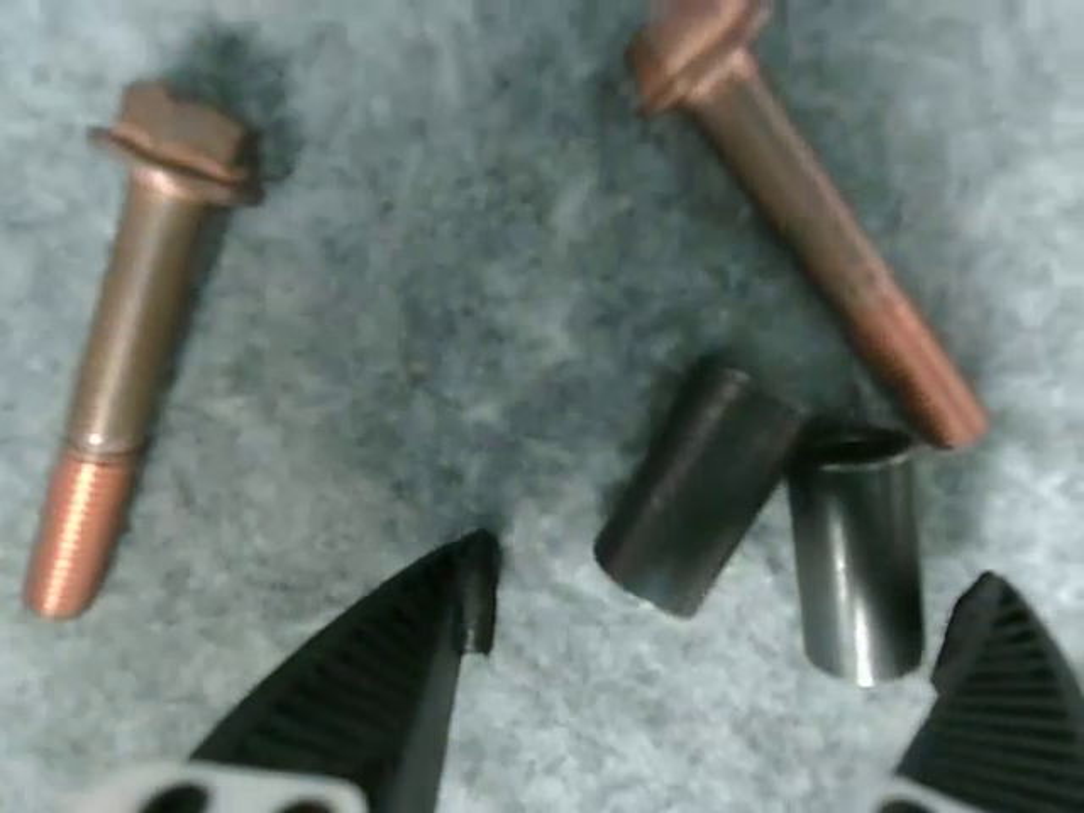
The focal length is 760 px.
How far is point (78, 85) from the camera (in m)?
0.11
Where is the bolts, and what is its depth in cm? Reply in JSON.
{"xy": [139, 322], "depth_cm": 10.4}
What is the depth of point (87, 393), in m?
0.11
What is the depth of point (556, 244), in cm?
11.5
